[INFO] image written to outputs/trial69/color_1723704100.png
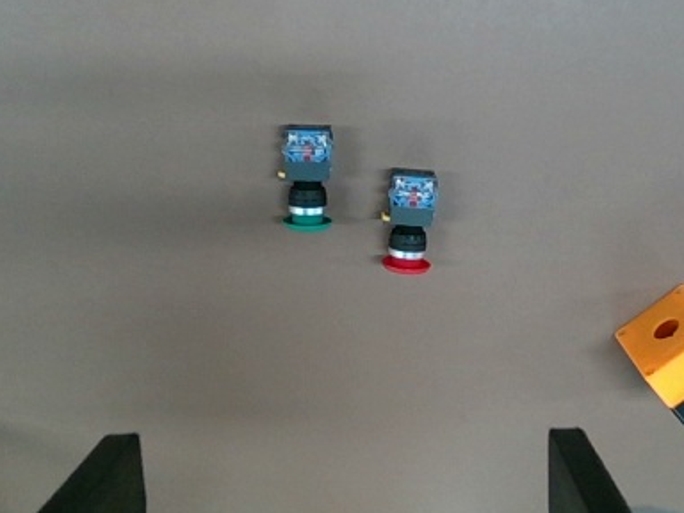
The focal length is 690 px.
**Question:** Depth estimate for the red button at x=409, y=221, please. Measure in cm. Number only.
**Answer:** 52.0

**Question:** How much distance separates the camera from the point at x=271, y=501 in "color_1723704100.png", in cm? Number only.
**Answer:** 65.0

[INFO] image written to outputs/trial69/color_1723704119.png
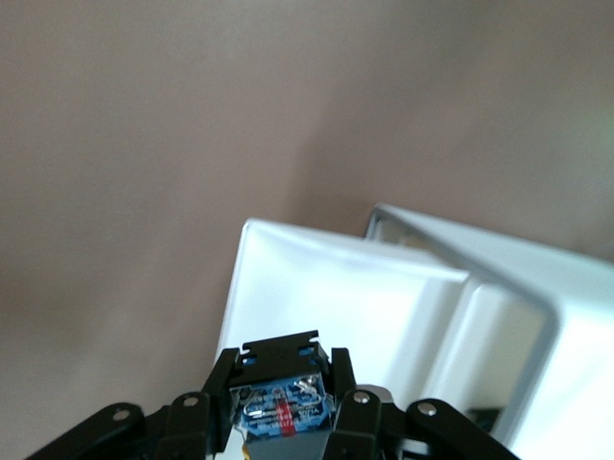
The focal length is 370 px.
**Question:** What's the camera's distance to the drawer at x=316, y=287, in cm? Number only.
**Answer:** 31.4

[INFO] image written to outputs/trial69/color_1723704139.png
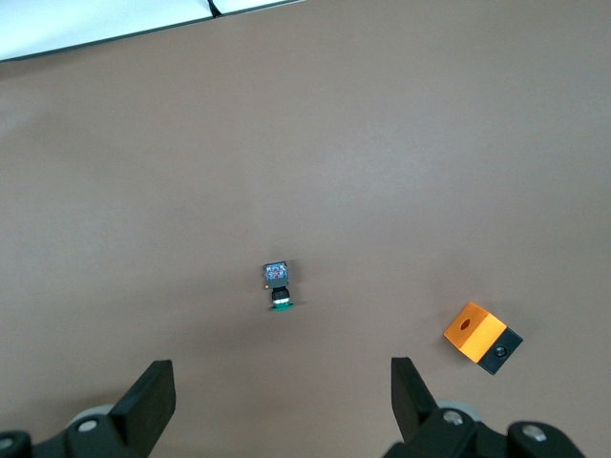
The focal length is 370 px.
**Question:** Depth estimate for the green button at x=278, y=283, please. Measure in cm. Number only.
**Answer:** 60.1

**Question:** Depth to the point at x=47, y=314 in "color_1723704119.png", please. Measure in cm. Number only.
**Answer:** 42.5

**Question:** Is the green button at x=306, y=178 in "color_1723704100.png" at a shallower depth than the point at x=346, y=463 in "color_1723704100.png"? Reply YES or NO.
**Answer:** YES

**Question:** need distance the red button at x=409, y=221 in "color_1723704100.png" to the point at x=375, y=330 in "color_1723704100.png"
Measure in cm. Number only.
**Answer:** 11.1

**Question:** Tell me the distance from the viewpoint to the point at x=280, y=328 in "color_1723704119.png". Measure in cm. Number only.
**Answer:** 32.0

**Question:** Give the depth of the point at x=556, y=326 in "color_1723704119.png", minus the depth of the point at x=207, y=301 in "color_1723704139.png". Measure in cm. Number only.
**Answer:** -43.2

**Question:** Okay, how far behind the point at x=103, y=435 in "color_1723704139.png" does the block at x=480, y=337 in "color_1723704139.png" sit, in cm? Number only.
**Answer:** 44.3

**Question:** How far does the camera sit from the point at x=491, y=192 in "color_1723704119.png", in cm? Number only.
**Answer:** 48.1

